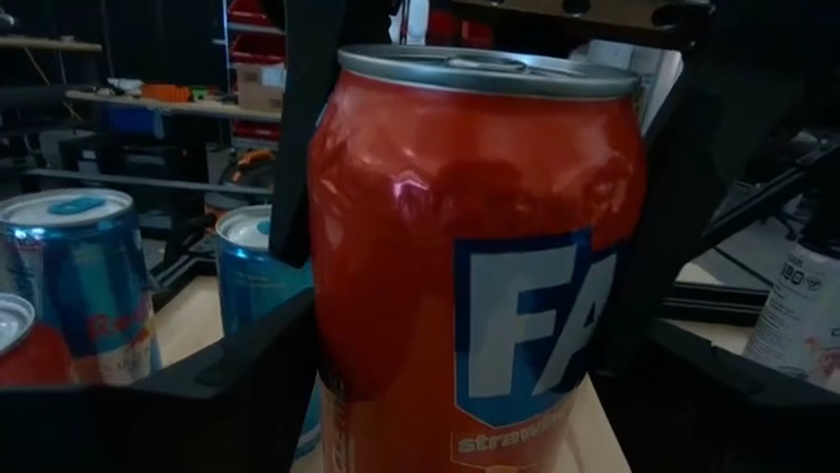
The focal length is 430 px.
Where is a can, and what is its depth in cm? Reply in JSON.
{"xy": [477, 188], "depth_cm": 5.8}
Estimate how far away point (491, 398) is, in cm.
7.0
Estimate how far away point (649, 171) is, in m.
0.07
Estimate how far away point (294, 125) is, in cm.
8.8
